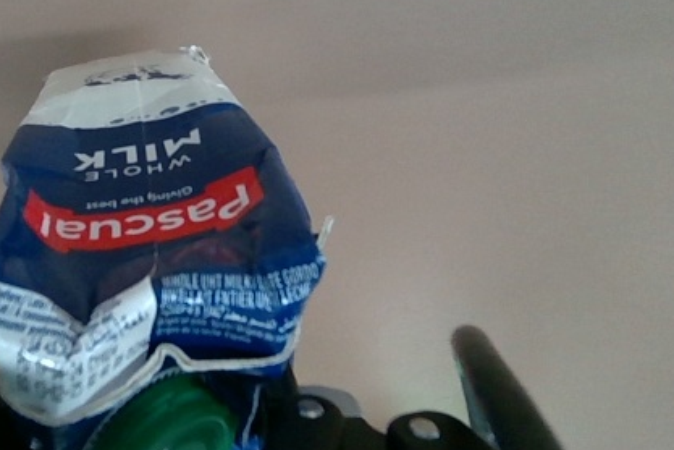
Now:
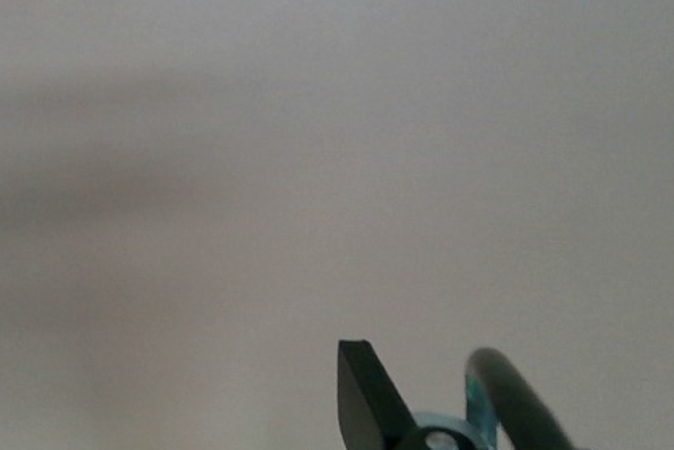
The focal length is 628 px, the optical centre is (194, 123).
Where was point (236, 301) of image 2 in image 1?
[435, 192]
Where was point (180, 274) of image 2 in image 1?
[363, 164]
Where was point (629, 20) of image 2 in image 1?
out of view
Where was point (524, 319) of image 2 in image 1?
out of view
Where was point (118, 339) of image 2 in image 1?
hidden
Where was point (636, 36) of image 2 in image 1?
out of view
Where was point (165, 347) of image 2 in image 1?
[339, 252]
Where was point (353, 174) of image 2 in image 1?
[615, 12]
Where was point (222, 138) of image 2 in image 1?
out of view
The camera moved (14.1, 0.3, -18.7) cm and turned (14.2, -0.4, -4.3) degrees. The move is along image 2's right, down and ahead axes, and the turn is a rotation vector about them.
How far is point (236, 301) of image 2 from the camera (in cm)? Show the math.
Match in image 1: (435, 192)
Lens distortion: small
With the camera's turn undone = (435, 192) rotated by (-14.2, 0.4, 4.3) degrees = (444, 378)
Parallax in x = 444 - 236 = 208 px
Pixels from centre = 444 - 194 = 250 px
Depth = (focal length × move right - pixels from centre × move ahead) / parallax = (628 × 14.1 - 250 × (-18.7)) / 208 = (8854.8 - (-4675)) / 208 = 13529.8 / 208 = 65.0 cm
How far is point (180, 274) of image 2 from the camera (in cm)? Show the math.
Match in image 1: (363, 164)
Lens distortion: small
With the camera's turn undone = (363, 164) rotated by (-14.2, 0.4, 4.3) degrees = (367, 340)
Parallax in x = 367 - 180 = 187 px
Pixels from centre = 367 - 194 = 173 px
Depth = (focal length × move right - pixels from centre × move ahead) / parallax = (628 × 14.1 - 173 × (-18.7)) / 187 = (8854.8 - (-3235.1)) / 187 = 12089.9 / 187 = 64.7 cm
